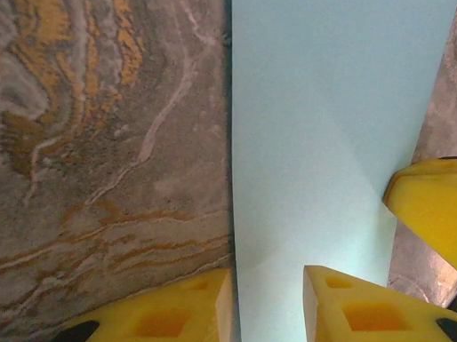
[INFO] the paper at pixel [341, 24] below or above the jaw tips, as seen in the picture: Above
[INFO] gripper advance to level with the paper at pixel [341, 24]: 1.0in
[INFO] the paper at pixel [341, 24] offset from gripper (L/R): Right: 0.8in
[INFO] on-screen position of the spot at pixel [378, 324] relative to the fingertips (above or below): Below
